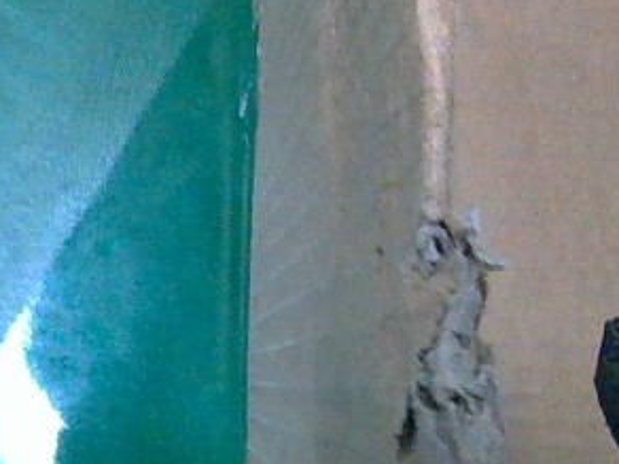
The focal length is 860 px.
Prompt: Would point (185, 335) be farther from the viewpoint than point (346, 102)? Return a boolean.
Response: true

Prompt: Give the depth of point (85, 39) relative to the camera. Answer in inches. A rough figure will do. Use a full sentence.
Response: The camera sees point (85, 39) at a depth of 12 in.

Prompt: Say the depth of point (562, 24). Answer in inches. A rough figure will do. Use a full sentence.
Response: The depth of point (562, 24) is 13 in.

Prompt: Point (160, 386) is how far from the camera, in inches? A rough figure will do. Use a full sentence.
Response: The camera's distance to point (160, 386) comes out to 11 in.

